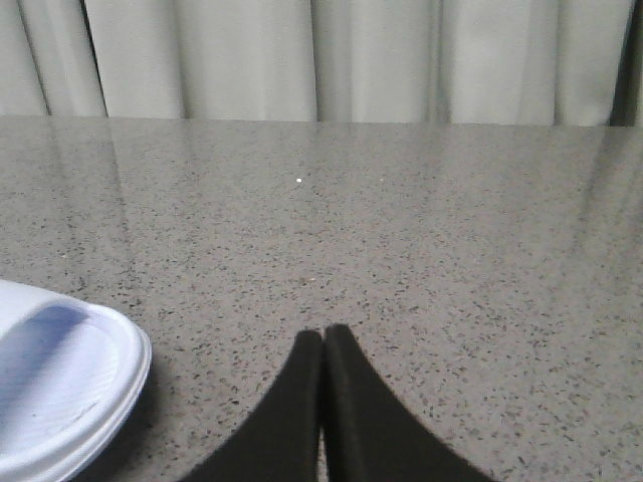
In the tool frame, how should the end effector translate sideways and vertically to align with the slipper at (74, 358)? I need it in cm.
Left: 10.4 cm, down: 5.2 cm
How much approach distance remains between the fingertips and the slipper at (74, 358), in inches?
About 3.1 in
